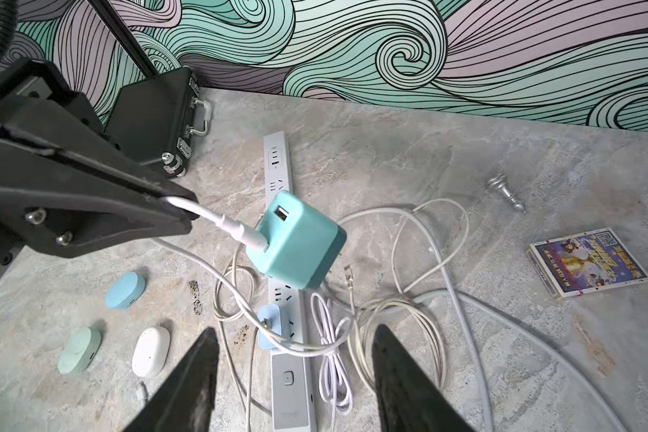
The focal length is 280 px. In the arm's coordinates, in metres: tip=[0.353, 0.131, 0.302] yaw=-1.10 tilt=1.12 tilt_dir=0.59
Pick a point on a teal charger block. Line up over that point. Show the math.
Teal charger block: pixel (296, 241)
Going straight down, the gripper lands at: (346, 386)
Gap right in the picture ≈ -0.003 m
Gap up in the picture ≈ 0.047 m
Picture right, in the arm's axes = (cos(yaw), sin(yaw)) = (cos(-1.10), sin(-1.10)) = (0.454, -0.891)
Picture up, in the arm's axes = (-sin(yaw), cos(yaw)) = (0.891, 0.454)
Move = gap right × picture right + gap up × picture up = -0.003 × (0.454, -0.891) + 0.047 × (0.891, 0.454) = (0.041, 0.024) m
Target = tip + move = (0.353, 0.131) + (0.041, 0.024) = (0.394, 0.155) m
Length of the move = √(0.041² + 0.024²) = 0.048 m
Lined up already (within 0.02 m)? 0.048 ≥ 0.02, so no
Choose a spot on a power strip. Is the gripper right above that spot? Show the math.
Power strip: pixel (288, 388)
Going straight down, the gripper lands at: (346, 386)
Gap right in the picture ≈ -0.065 m
Gap up in the picture ≈ -0.002 m
Picture right, in the arm's axes = (cos(yaw), sin(yaw)) = (cos(-1.10), sin(-1.10)) = (0.454, -0.891)
Picture up, in the arm's axes = (-sin(yaw), cos(yaw)) = (0.891, 0.454)
Move = gap right × picture right + gap up × picture up = -0.065 × (0.454, -0.891) + (-0.002) × (0.891, 0.454) = (-0.031, 0.057) m
Target = tip + move = (0.353, 0.131) + (-0.031, 0.057) = (0.322, 0.188) m
Length of the move = √((-0.031)² + 0.057²) = 0.065 m
Lined up (within 0.02 m)? 0.065 ≥ 0.02, so no
